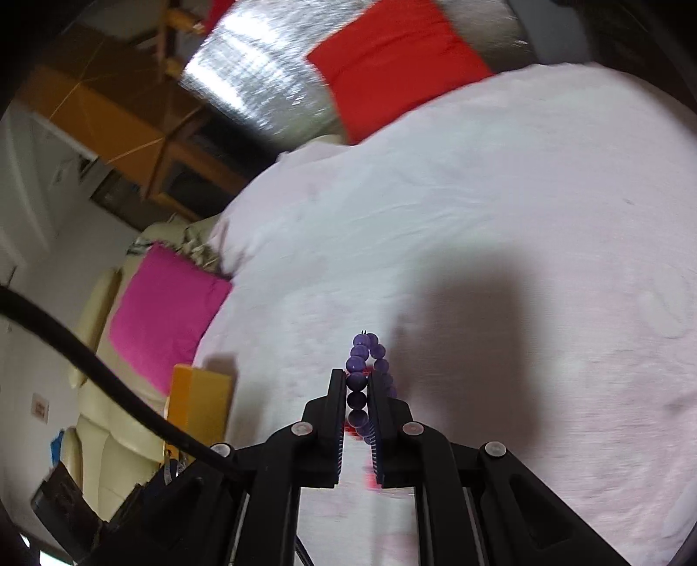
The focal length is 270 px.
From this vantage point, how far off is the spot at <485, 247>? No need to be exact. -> 188 millimetres.
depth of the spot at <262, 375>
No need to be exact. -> 327 millimetres.
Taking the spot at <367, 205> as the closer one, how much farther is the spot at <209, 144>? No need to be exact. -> 416 millimetres.
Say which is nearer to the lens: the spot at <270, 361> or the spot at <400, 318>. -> The spot at <400, 318>.
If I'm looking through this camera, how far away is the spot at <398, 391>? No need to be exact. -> 187 millimetres.
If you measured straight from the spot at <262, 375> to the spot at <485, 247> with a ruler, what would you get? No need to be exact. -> 293 millimetres.
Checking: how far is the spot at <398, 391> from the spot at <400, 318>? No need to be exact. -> 59 millimetres.
